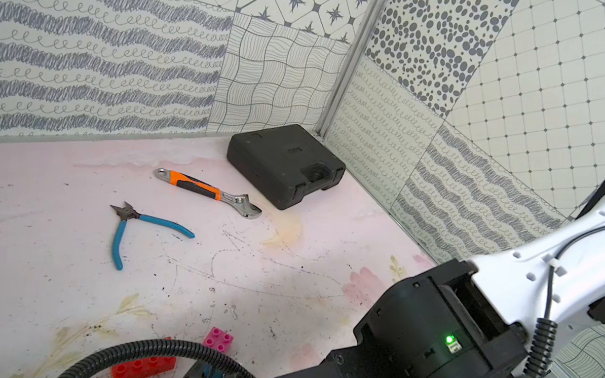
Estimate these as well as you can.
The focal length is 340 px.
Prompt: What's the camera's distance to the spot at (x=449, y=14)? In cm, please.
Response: Approximately 78.5cm.

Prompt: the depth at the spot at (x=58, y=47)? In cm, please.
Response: Close to 61.7cm.

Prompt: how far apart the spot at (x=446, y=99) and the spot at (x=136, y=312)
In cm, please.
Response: Around 75.8cm.

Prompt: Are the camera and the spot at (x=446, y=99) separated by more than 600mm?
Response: Yes.

